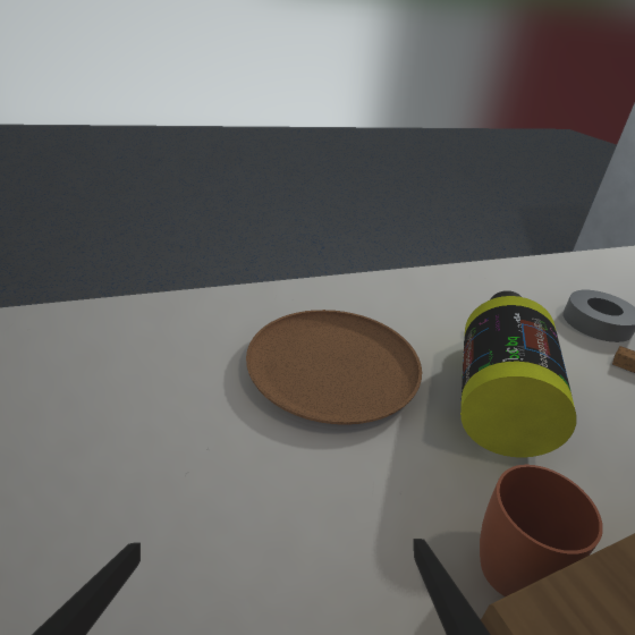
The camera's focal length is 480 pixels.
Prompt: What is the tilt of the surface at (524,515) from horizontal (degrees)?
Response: 81°

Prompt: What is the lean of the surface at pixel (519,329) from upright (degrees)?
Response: 82°

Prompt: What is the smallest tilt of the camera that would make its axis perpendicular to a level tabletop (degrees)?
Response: 56°

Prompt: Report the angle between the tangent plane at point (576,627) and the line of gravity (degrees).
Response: 90°

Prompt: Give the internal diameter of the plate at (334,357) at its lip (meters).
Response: 0.13 metres

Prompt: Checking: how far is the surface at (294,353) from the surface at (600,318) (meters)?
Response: 0.29 metres

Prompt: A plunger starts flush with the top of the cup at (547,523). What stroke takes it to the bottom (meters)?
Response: 0.05 metres

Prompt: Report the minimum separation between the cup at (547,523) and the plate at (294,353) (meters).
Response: 0.09 metres

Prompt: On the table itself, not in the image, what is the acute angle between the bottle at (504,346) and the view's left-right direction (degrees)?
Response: 74°

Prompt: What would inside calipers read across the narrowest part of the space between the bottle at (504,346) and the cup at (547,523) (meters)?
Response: 0.06 metres

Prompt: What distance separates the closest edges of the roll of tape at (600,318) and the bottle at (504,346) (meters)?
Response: 0.08 metres

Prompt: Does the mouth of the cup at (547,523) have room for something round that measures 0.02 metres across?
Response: yes

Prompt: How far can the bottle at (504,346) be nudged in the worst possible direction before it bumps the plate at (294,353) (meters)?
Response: 0.03 metres

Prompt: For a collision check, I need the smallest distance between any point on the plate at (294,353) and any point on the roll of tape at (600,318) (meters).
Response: 0.18 metres

